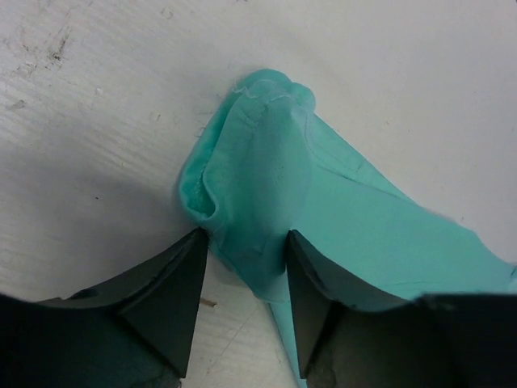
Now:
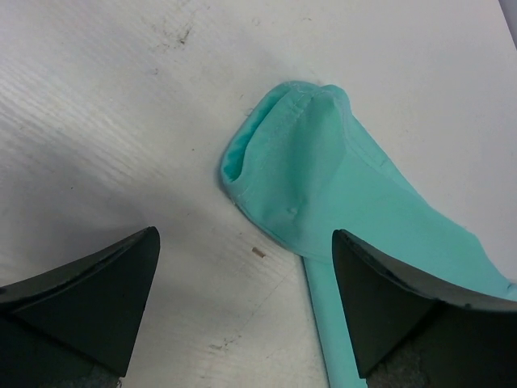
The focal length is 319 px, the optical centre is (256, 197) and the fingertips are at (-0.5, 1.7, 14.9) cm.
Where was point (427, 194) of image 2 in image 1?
[416, 192]
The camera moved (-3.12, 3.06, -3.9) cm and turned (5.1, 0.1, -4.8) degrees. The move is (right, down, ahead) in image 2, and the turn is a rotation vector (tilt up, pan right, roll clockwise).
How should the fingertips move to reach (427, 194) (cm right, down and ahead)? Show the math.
Match in image 1: (416, 192)
Lens distortion: small
Corrected for the turn = (416, 192) rotated by (-5.1, -0.1, 4.8) degrees = (415, 234)
Disparity in y = 234 - 194 = 40 px
Pixels from centre = 234 - 197 = 37 px
Depth = (focal length × move down - pixels from centre × move ahead) / disparity = (319 × 3.06 - 37 × (-3.9)) / 40 = (976.14 - (-144.3)) / 40 = 1120.44 / 40 = 28.0 cm
Right of the camera ≈ 15.2 cm
Down from the camera ≈ -0.3 cm
From the fingertips = (right, down, depth) - fingertips = (15.2, -0.3, 28.0) - (-0.5, 1.7, 14.9) = (15.7, -2.0, 13.1) cm
Would the fingertips close on that exact spot? no
